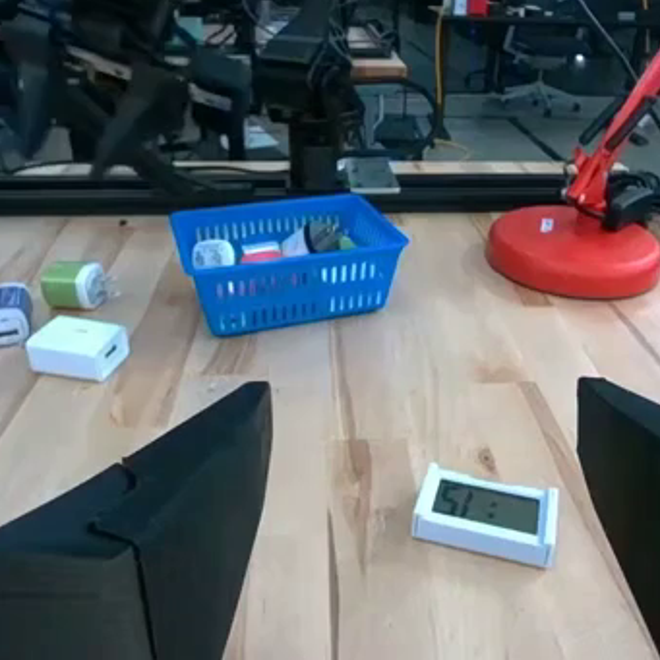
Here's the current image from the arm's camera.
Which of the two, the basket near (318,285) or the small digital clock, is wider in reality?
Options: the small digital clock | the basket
the basket
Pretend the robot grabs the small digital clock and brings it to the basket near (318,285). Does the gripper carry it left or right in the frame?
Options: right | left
left
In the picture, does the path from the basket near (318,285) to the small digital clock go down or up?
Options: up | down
down
